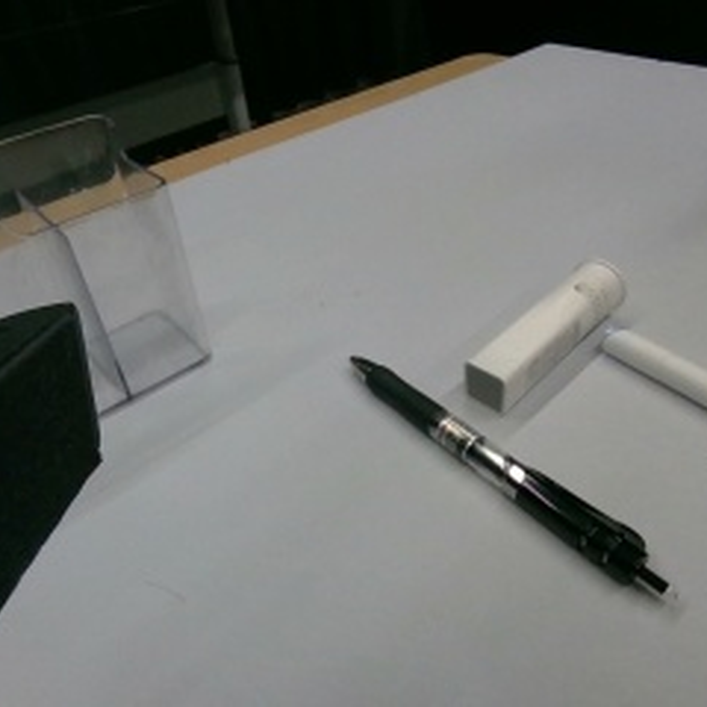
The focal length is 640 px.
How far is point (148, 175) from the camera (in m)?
0.253
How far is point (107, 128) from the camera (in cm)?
26.8
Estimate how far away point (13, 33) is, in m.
1.679
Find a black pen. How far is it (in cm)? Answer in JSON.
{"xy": [590, 531], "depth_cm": 19.6}
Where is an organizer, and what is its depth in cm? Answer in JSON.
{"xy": [89, 243], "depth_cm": 23.2}
